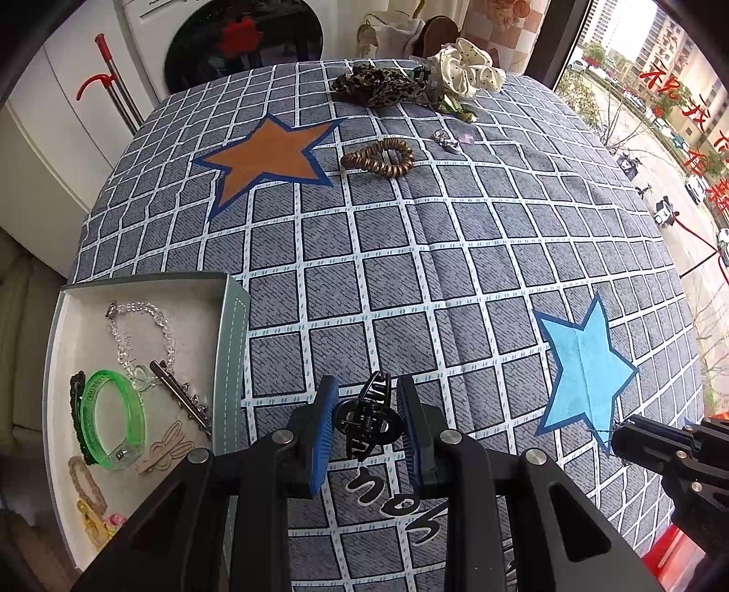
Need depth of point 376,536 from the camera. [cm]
12.8 cm.
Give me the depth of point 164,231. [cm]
19.5 cm.
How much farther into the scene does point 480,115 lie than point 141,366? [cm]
11.3 cm.
